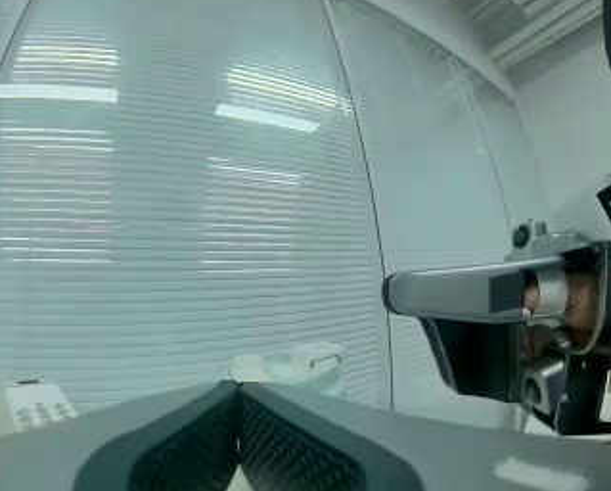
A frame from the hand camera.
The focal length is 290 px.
Input: Would you say point <403, 33> sits under 80 cm away from the camera?
A) No B) Yes
Output: A)
Input: what depth is point <500, 250> at
A) 33.1 cm B) 140.8 cm C) 68.3 cm
Output: B)
Input: Need the farther of point <112, 12> and point <412, 403> from the camera.
A) point <112, 12> B) point <412, 403>
Output: B)
Input: Could you work out the distance between point <357, 382> and point <403, 33>?
A) 334.1 cm B) 170.1 cm
Output: B)
Input: Would you say point <274, 332> lies more than 100 cm from where the camera is?
A) No B) Yes
Output: A)
